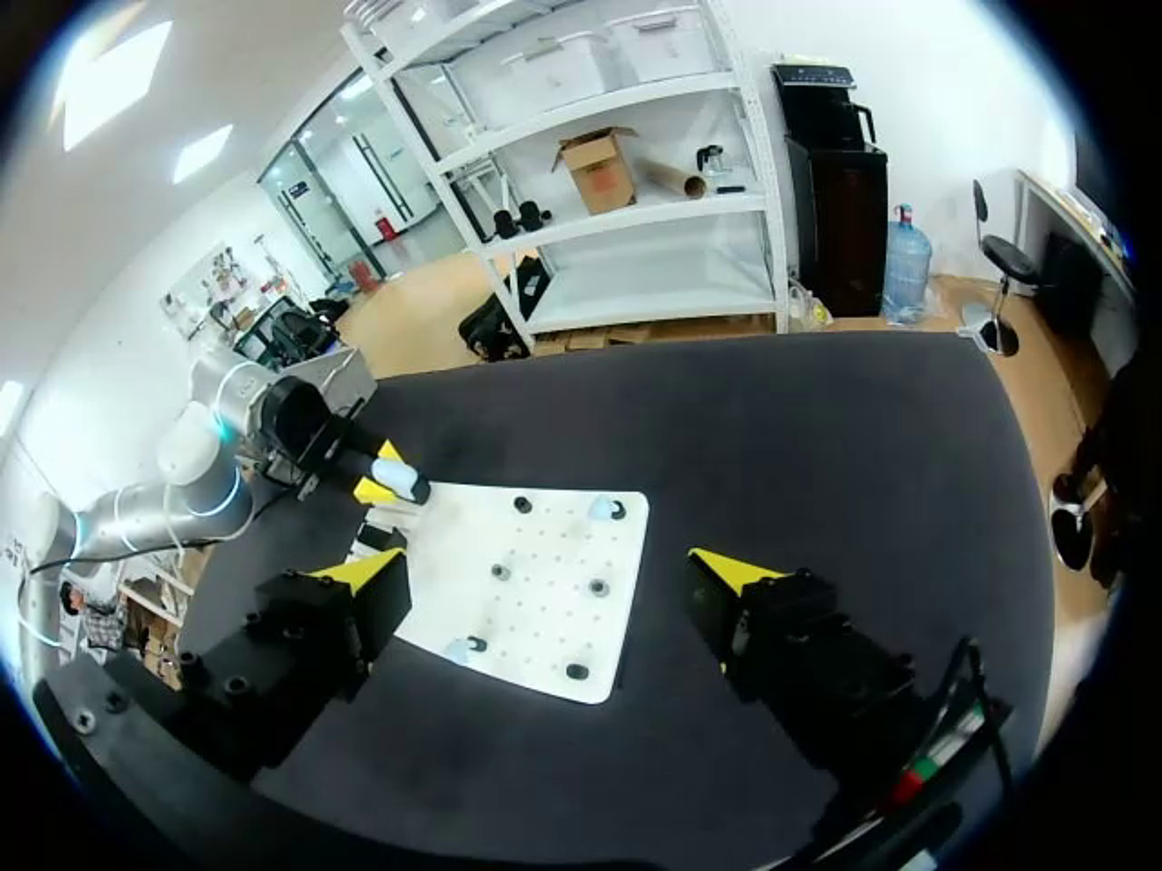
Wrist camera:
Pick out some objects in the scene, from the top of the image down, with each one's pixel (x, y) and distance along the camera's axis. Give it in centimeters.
- cardboard box: [596, 164], 102.8 cm
- cardboard tube: [690, 185], 104.0 cm
- white metal shelf: [652, 205], 107.1 cm
- white metal shelf: [689, 283], 145.4 cm
- cardboard box: [636, 332], 154.8 cm
- black backpack: [489, 332], 176.9 cm
- cardboard box: [590, 338], 162.9 cm
- cardboard box: [556, 343], 171.1 cm
- white pegboard: [529, 588], 26.7 cm

